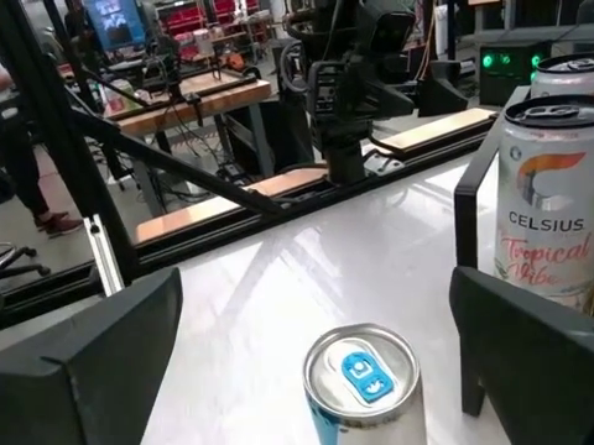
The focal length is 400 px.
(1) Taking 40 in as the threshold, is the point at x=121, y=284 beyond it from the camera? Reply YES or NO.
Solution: NO.
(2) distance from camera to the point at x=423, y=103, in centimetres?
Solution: 42.8 cm.
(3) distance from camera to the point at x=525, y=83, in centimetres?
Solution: 305.3 cm.
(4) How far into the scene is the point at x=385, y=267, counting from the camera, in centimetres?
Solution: 45.0 cm.
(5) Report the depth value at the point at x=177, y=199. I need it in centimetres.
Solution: 216.9 cm.
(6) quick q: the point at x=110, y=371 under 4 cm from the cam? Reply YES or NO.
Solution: NO.
